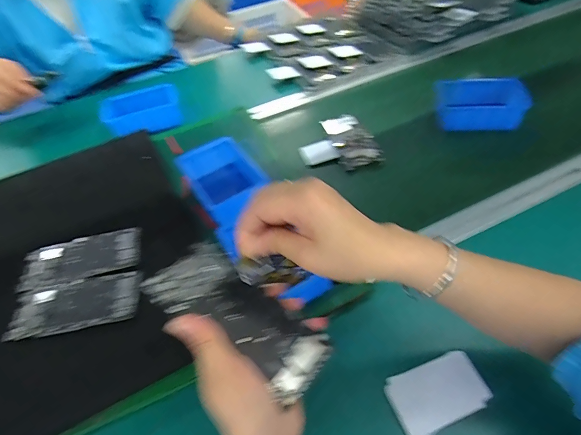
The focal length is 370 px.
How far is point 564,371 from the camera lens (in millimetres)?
286

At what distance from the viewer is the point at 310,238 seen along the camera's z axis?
0.898 feet

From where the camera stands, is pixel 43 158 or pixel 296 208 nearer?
pixel 296 208

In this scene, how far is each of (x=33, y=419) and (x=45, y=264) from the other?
0.203m

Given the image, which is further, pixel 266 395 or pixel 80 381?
pixel 80 381

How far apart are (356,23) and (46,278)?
963 mm

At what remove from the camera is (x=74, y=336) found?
485 millimetres

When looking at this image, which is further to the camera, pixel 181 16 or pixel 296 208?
pixel 181 16

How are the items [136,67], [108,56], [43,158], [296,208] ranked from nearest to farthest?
[296,208] < [43,158] < [108,56] < [136,67]

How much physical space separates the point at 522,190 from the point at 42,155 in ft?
3.088

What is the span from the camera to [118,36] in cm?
90.4

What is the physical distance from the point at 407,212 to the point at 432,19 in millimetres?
512

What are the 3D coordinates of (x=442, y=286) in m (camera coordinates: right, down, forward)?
(0.122, 0.055, 0.289)

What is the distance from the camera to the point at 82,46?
2.906 ft

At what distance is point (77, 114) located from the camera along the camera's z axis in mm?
948

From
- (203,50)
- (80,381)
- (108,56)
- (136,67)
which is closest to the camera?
(80,381)

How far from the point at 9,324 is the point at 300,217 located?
441mm

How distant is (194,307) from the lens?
0.313 m

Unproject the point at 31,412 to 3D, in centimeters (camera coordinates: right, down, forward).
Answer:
(-30.5, 23.1, 44.8)

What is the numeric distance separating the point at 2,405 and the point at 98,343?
111mm

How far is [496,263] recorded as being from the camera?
12.29 inches

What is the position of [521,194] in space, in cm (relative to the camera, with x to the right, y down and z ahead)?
(34.6, -3.4, 53.4)

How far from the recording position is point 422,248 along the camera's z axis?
0.288 m
